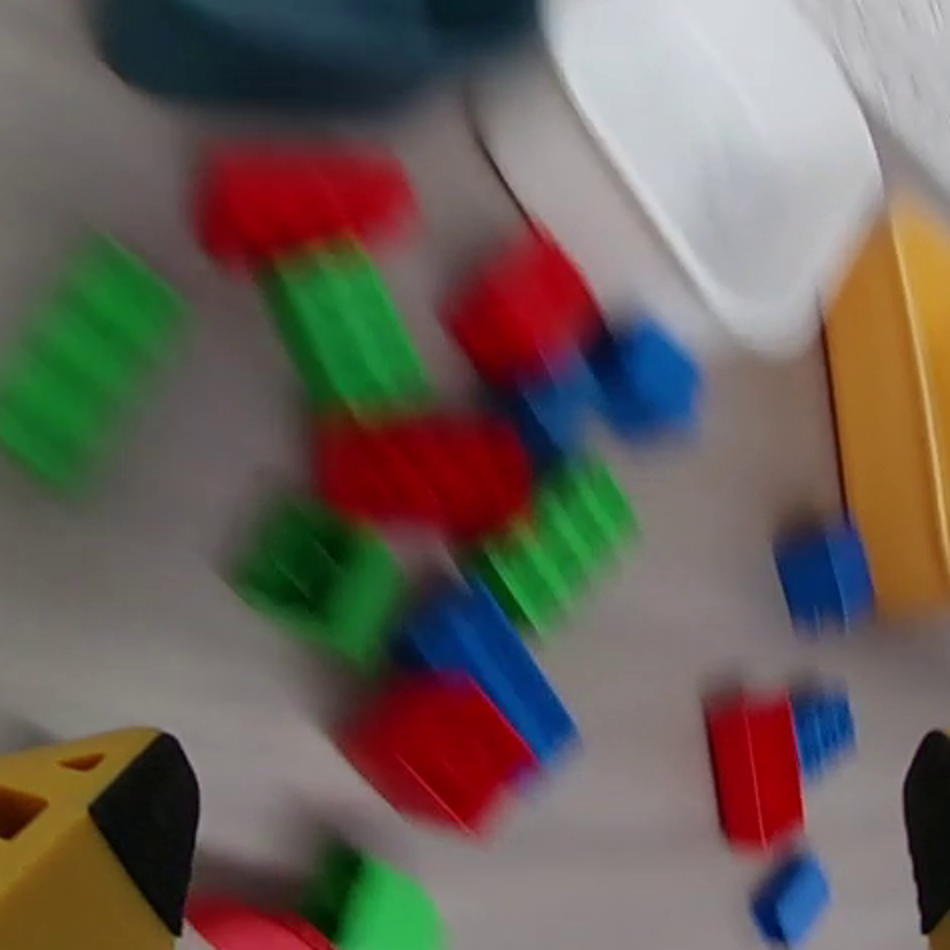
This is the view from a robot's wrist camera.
Query: Can you confirm whether the gripper is to the right of the blue lego at [789, 905]?
A. No B. Yes
Result: A
Query: As the frame is displayed, does the red lego at [751, 737] sit down or up from the small blue brick at [651, 383]?
A. up B. down
Result: B
Query: In camera-relative terms, what left/right, up/down and forward/back movement carries the red lego at [751, 737] to the position of the blue lego at [789, 905]?
A. right 2.6 centimeters / up 8.9 centimeters / back 0.4 centimeters B. right 2.6 centimeters / down 8.9 centimeters / back 0.4 centimeters C. left 2.6 centimeters / up 8.9 centimeters / back 0.4 centimeters D. left 2.6 centimeters / down 8.9 centimeters / back 0.4 centimeters
Result: B
Query: Would the gripper fingertips overshoot the small blue brick at [651, 383] given a forward move of 11 centimeters?
A. Yes B. No
Result: B
Query: Looking at this wrist camera image, in which direction, left or right, would the small blue brick at [651, 383] have to be shifted to sit in line with the gripper?
A. right B. left
Result: B
